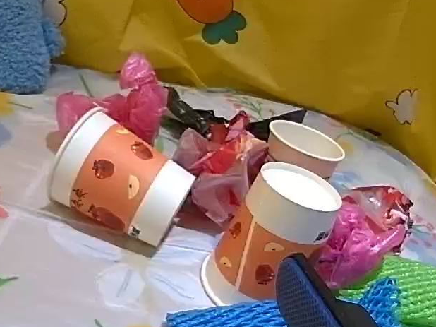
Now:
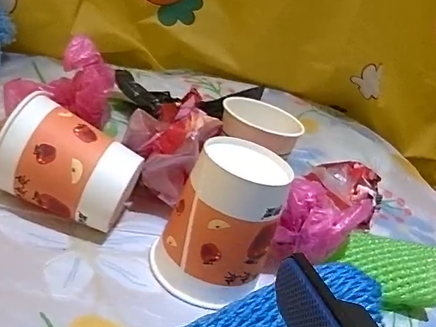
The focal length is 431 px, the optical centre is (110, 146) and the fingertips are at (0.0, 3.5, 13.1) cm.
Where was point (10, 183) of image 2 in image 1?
[67, 196]
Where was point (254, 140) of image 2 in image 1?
[302, 164]
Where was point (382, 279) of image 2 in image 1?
[411, 300]
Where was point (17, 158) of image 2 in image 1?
[76, 172]
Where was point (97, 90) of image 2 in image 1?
[151, 108]
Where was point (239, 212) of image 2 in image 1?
[292, 236]
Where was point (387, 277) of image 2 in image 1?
[416, 298]
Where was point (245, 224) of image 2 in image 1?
[298, 247]
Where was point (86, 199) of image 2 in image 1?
[140, 214]
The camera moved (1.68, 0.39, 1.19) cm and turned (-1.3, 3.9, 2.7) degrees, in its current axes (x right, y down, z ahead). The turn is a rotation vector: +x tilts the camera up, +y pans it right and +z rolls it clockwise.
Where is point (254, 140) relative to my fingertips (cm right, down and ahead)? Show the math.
In image 1: (302, 164)
Lens distortion: too large to triangulate
Depth by eye: about 29.8 cm
Right of the camera: about 10.3 cm
Down from the camera: about -0.5 cm
From the fingertips = (right, down, depth) - fingertips = (10.3, -0.5, 29.8) - (0.0, 3.5, 13.1) = (10.3, -4.0, 16.7) cm
Is that point where the fingertips would close? no
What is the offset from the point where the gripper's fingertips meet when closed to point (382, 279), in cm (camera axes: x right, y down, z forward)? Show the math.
In image 1: (411, 300)
Lens distortion: too large to triangulate
Depth by eye: about 24.1 cm
Right of the camera: about 18.6 cm
Down from the camera: about 9.0 cm
From the fingertips = (right, down, depth) - fingertips = (18.6, 9.0, 24.1) - (0.0, 3.5, 13.1) = (18.6, 5.5, 11.0) cm
Is that point where the fingertips would close? no
